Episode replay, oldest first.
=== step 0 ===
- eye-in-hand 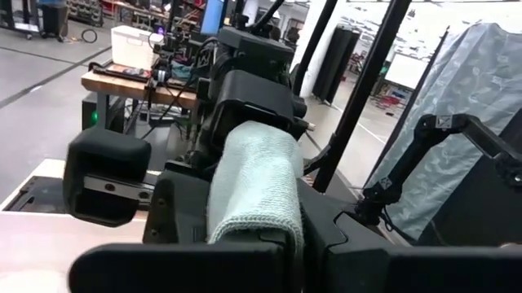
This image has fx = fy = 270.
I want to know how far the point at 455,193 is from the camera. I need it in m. Roughly 2.06 metres from the viewpoint.
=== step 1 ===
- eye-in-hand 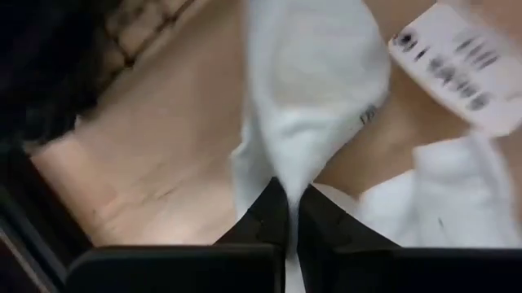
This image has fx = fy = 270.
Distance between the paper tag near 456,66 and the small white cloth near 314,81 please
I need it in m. Best guess: 0.05 metres.
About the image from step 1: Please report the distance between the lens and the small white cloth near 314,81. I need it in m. The camera is 0.11 metres from the small white cloth near 314,81.
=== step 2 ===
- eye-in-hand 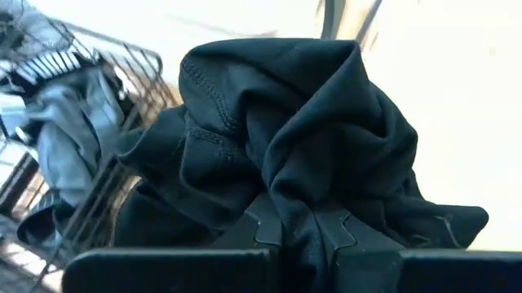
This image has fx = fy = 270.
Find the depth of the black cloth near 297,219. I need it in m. Around 0.08 metres.
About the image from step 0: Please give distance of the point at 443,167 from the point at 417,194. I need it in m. That's roughly 0.32 metres.
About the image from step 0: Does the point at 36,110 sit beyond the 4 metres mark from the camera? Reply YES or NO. NO
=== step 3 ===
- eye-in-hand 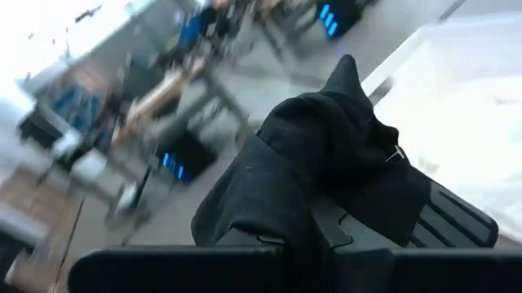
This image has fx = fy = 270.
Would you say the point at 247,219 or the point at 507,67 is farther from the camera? The point at 507,67 is the more distant one.
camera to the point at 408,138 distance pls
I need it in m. Close to 0.42 metres.
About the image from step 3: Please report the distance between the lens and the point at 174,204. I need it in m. Approximately 2.69 metres.
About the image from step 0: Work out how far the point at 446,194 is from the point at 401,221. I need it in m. It comes to 0.48 metres.
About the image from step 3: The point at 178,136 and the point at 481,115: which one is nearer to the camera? The point at 481,115 is nearer.
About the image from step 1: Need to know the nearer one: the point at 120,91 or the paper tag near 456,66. The nearer one is the paper tag near 456,66.
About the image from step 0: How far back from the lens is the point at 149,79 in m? It's about 1.65 metres away.
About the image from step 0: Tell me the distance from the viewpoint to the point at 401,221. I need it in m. The point at 401,221 sits about 2.40 metres away.
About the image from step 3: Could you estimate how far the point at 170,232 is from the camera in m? Estimated at 2.42 metres.
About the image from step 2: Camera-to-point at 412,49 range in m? I'd say 0.41 metres.
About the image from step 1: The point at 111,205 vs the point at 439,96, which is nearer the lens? Looks like the point at 439,96.
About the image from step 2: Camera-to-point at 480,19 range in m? Around 0.41 metres.
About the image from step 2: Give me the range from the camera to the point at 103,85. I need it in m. 0.35 metres or so.
